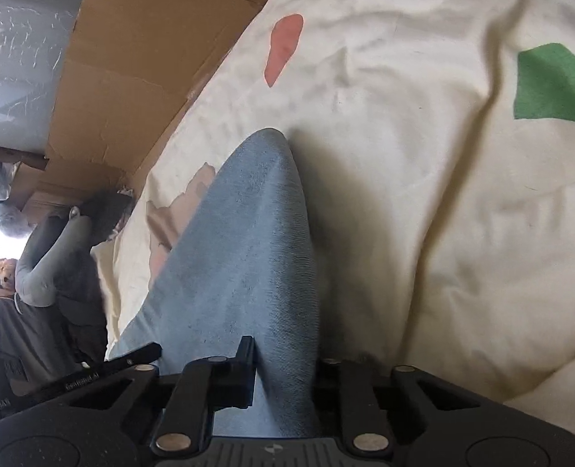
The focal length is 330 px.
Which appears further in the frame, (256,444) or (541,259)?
(541,259)

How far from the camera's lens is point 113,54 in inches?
16.18

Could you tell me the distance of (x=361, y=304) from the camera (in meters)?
0.16

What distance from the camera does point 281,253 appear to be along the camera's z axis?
13.8cm

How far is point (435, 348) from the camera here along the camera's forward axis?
130mm

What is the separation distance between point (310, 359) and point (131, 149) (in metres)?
0.67

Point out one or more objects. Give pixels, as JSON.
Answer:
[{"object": "blue cloth", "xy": [251, 249]}]

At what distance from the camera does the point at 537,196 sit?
0.11 meters

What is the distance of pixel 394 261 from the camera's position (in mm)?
152

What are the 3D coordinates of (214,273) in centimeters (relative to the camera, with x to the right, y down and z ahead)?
(-5.0, 2.7, 22.7)

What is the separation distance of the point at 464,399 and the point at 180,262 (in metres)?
0.23

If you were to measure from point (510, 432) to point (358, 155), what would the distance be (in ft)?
0.53

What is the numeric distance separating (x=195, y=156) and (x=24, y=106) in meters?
0.47

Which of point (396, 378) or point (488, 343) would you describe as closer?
point (396, 378)

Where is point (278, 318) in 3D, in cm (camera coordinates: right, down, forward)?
(-0.3, 3.1, 12.0)

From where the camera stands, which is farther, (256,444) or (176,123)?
(176,123)

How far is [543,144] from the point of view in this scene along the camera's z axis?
0.358ft

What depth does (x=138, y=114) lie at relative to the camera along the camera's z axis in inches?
21.67
